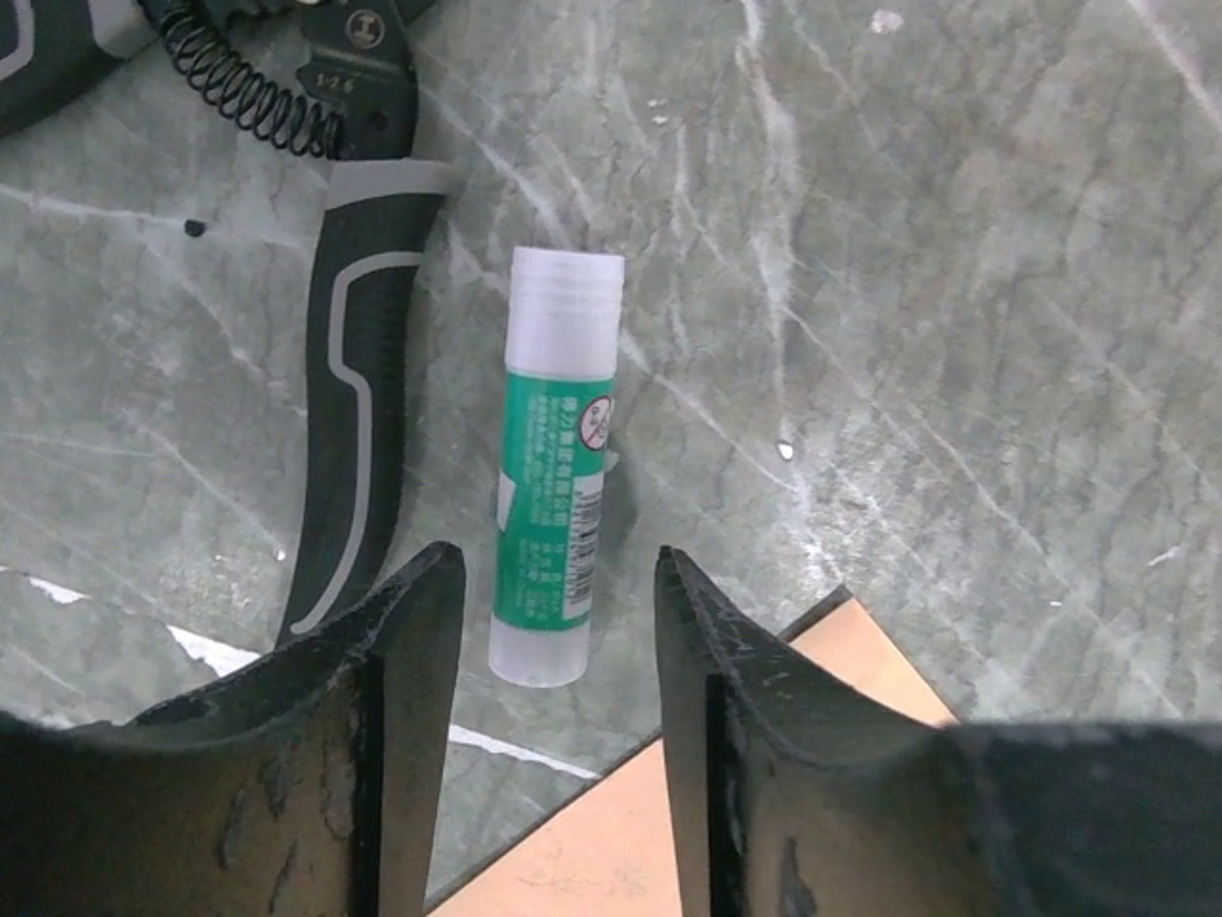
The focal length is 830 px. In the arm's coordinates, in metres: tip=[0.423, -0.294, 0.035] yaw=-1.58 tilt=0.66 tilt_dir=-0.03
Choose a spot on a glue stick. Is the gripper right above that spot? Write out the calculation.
Glue stick: at (564, 281)
Spot straight below the gripper: (560, 560)
Error right in the image ~ 0.001 m
Error up in the image ~ 0.049 m
Image right, in the arm's axes = (cos(yaw), sin(yaw)) = (cos(-1.58), sin(-1.58)) = (-0.009, -1.000)
Image up, in the arm's axes = (-sin(yaw), cos(yaw)) = (1.000, -0.009)
Move = error right * image right + error up * image up = 0.001 * (-0.009, -1.000) + 0.049 * (1.000, -0.009) = (0.049, -0.001) m
Target = tip + move = (0.423, -0.294) + (0.049, -0.001) = (0.472, -0.295) m
Distance to move = sqrt(0.049**2 + (-0.001)**2) = 0.049 m
Lined up (within 0.02 m)? 0.049 >= 0.02, so no
